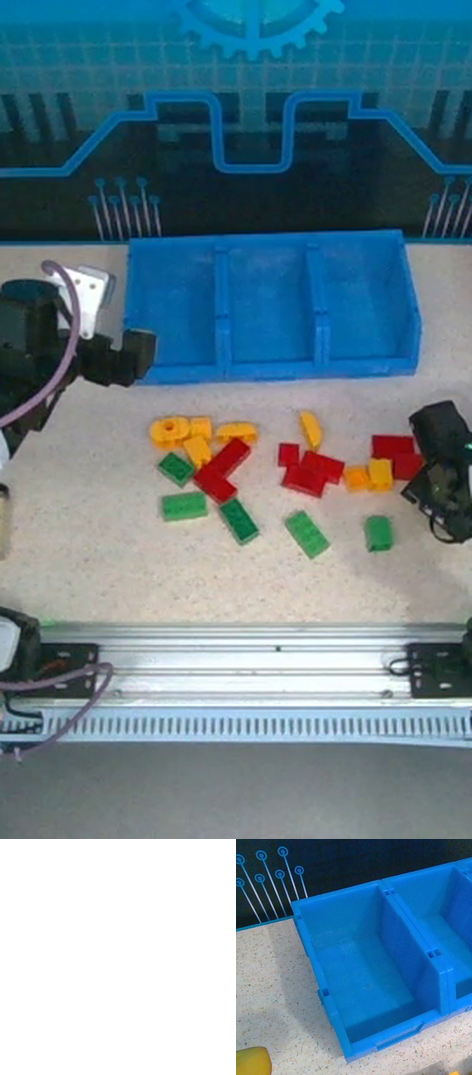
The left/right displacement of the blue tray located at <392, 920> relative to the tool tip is 17 millimetres to the right.
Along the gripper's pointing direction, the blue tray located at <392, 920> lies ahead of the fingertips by 295 millimetres.
